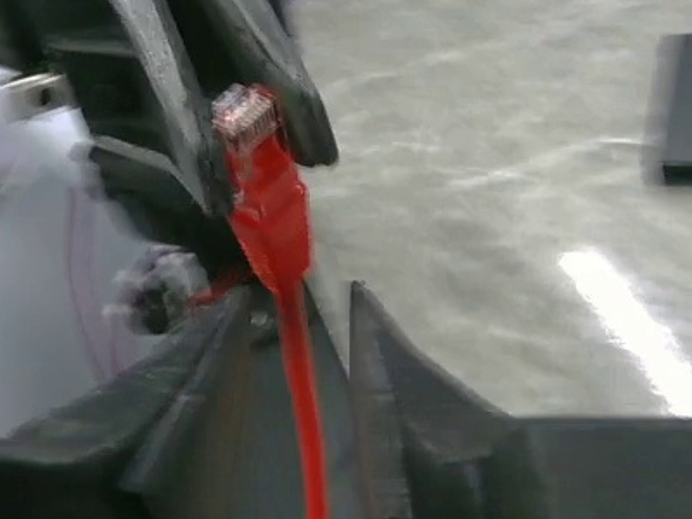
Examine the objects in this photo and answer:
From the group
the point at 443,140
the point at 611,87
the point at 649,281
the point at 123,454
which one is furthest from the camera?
the point at 443,140

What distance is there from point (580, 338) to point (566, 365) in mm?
18

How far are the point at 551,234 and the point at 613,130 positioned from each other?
0.276 feet

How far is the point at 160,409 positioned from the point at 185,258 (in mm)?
457

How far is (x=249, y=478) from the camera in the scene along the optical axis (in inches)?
16.82

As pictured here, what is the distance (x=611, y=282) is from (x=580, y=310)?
0.024 metres

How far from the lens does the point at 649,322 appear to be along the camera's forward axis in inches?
14.76

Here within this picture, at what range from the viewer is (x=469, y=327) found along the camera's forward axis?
41.8 cm

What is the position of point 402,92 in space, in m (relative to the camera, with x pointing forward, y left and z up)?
(0.544, -0.045, 0.135)

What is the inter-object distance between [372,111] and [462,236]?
152mm

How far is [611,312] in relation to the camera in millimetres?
386

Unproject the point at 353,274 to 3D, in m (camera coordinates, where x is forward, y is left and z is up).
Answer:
(0.476, -0.005, -0.010)

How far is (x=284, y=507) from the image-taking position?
1.338ft

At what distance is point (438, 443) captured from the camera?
0.232 ft

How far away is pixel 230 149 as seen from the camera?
109 mm

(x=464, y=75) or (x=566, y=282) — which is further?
(x=464, y=75)

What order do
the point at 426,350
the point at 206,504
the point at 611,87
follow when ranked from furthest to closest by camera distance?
1. the point at 611,87
2. the point at 426,350
3. the point at 206,504

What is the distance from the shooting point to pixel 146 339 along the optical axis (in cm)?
52.3

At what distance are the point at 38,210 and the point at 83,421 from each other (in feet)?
2.218

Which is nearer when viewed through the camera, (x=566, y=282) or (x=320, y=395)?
(x=566, y=282)

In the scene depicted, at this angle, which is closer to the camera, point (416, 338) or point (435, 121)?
point (416, 338)

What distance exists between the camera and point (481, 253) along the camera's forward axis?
440mm

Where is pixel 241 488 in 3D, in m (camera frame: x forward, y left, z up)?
(0.426, 0.065, -0.141)
